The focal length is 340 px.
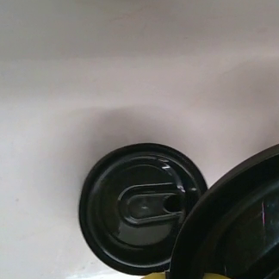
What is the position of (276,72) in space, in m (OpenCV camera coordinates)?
(0.122, -0.060, 0.296)

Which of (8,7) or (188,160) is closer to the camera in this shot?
(188,160)

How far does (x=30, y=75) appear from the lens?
0.28 metres

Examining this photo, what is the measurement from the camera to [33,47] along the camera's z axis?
279 mm

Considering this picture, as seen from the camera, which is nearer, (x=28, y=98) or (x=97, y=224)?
(x=97, y=224)

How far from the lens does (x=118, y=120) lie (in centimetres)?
28.3

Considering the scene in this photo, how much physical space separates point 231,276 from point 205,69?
221 mm

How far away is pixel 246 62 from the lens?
29.4 centimetres

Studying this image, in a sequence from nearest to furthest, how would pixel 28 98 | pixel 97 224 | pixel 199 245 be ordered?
1. pixel 199 245
2. pixel 97 224
3. pixel 28 98

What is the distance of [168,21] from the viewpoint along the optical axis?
0.948 feet

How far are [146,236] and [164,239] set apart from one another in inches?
0.53

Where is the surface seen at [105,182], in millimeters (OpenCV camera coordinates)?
(-22, 29, 225)

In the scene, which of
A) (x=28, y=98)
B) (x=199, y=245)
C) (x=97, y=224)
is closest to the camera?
(x=199, y=245)

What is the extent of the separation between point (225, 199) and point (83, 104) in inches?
8.51

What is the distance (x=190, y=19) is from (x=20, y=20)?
0.444ft

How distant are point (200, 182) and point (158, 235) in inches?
1.98

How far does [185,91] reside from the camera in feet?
0.95

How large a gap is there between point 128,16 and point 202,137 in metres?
0.12

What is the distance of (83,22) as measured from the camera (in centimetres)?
28.3

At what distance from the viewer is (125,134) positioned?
283 mm

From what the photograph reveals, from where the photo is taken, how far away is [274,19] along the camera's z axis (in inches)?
11.70

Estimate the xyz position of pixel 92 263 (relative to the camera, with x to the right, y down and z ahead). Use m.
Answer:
(-0.038, 0.102, 0.277)

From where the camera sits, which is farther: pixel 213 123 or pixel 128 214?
pixel 213 123
